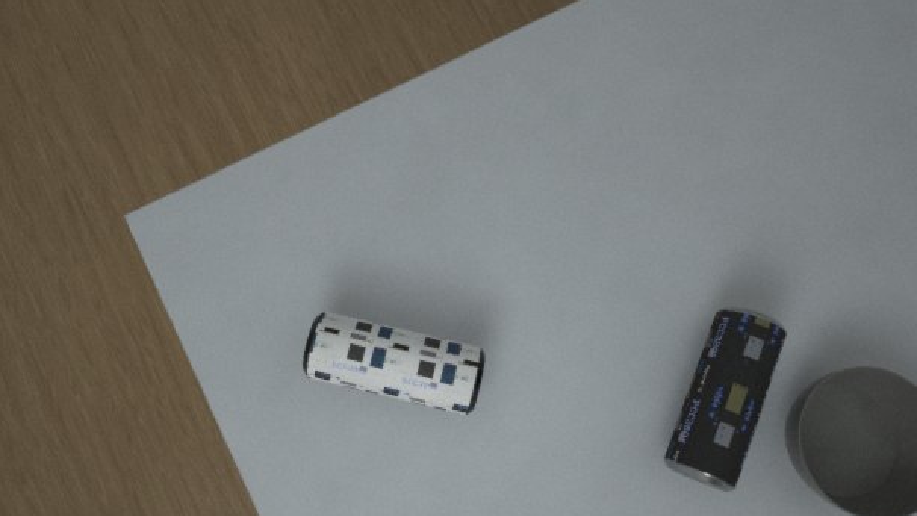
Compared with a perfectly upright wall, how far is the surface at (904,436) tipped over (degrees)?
25 degrees
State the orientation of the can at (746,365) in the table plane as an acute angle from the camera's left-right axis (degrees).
67 degrees
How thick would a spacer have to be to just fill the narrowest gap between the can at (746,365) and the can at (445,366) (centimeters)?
15.2 centimeters
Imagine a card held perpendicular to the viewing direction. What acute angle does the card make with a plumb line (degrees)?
77 degrees
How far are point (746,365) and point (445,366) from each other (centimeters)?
22.5 centimeters
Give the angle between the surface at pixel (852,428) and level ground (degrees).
0 degrees
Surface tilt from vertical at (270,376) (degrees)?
90 degrees
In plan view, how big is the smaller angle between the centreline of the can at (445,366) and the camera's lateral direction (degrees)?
13 degrees
